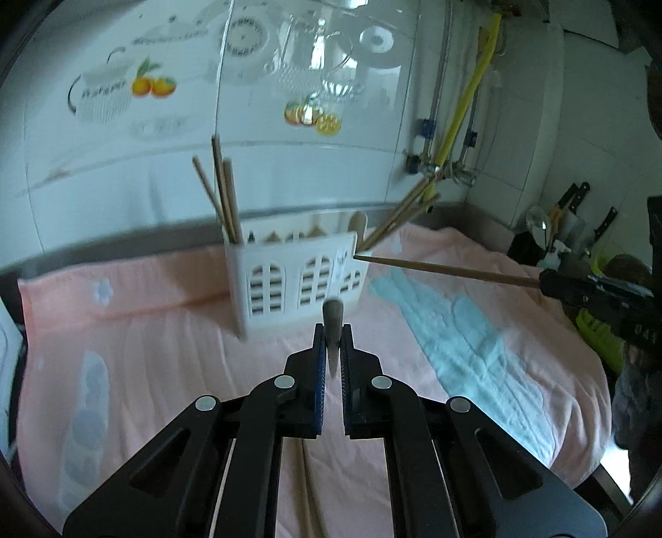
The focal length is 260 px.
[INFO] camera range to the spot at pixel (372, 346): 34.0 cm.
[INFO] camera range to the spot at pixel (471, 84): 35.7 cm.
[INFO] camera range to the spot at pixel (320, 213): 34.0 cm.
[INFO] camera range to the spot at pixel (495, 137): 52.3 cm.
